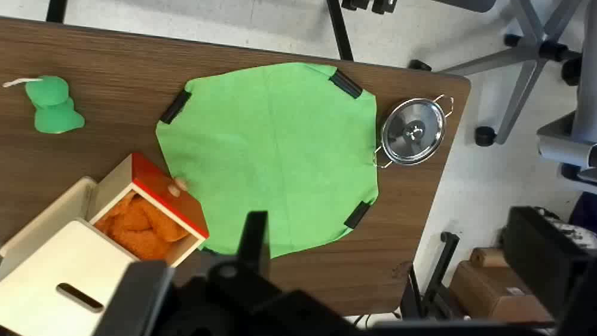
between the green toy located at x=52, y=106 and the lidded pot located at x=413, y=131 which is further from camera My answer is the lidded pot.
The worktop located at x=124, y=52 or the green cloth located at x=273, y=159: which one is nearer the camera? That's the worktop.
The wooden box located at x=65, y=272 closer than 40 cm to the lens? (Y/N) N.
